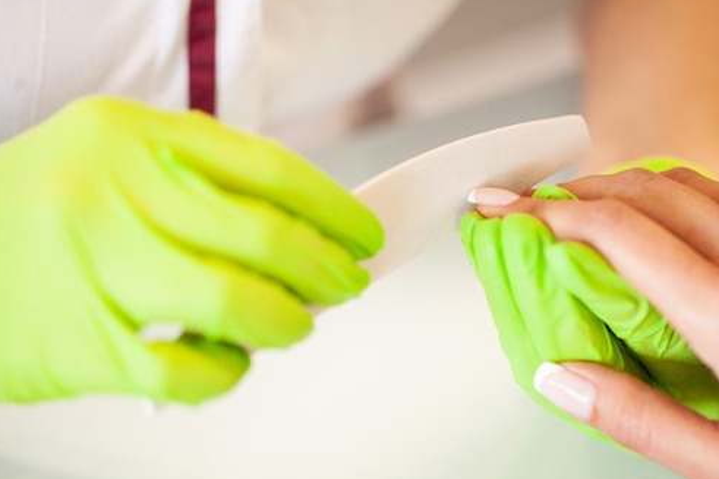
Depth to the white nail file at column 447, row 186, please. Round it. It's 15in away.
